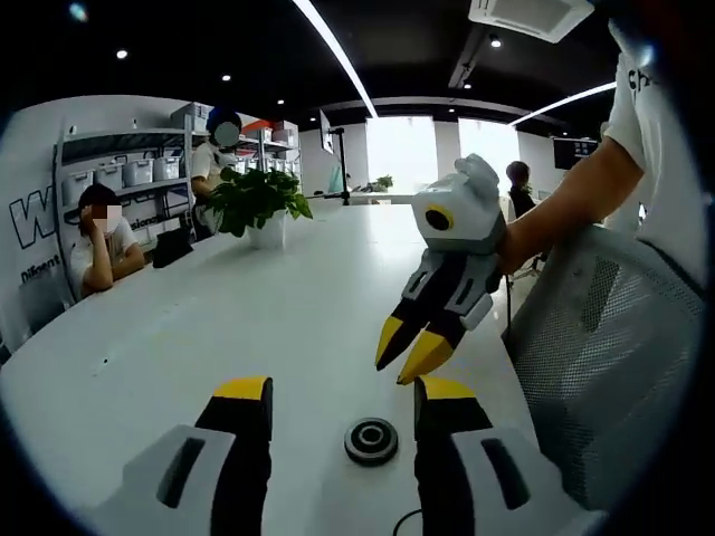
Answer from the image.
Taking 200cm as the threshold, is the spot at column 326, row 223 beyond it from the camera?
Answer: nope
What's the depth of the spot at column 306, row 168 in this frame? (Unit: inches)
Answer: I'd say 218.0in.
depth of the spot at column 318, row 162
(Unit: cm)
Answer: 544.5cm or so.
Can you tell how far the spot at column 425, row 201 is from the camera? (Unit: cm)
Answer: It's roughly 18.2cm from the lens.
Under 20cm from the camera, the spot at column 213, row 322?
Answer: nope
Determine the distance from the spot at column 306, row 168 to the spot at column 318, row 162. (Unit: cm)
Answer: roughly 35.4cm
